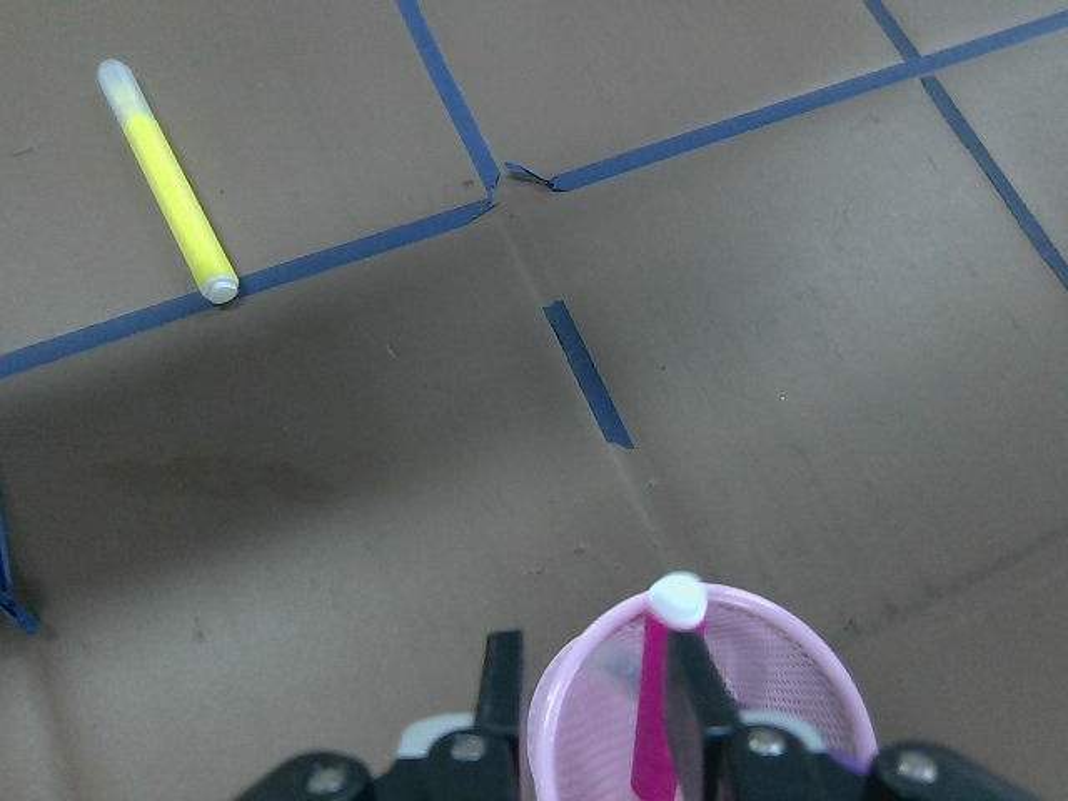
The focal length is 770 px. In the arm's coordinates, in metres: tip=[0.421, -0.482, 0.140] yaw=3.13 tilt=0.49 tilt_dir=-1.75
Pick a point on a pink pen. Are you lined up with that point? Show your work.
Pink pen: at (676, 601)
Where the gripper would land: (565, 692)
Offset right in the picture ≈ 0.024 m
Offset up in the picture ≈ 0.019 m
Picture right, in the arm's axes = (cos(yaw), sin(yaw)) = (cos(3.13), sin(3.13)) = (-1.000, 0.012)
Picture up, in the arm's axes = (-sin(yaw), cos(yaw)) = (-0.012, -1.000)
Move = offset right × picture right + offset up × picture up = 0.024 × (-1.000, 0.012) + 0.019 × (-0.012, -1.000) = (-0.024, -0.019) m
Goal = tip + move = (0.421, -0.482) + (-0.024, -0.019) = (0.397, -0.501) m
Distance to move = √((-0.024)² + (-0.019)²) = 0.031 m
Lined up (within 0.02 m)? 0.031 ≥ 0.02, so no
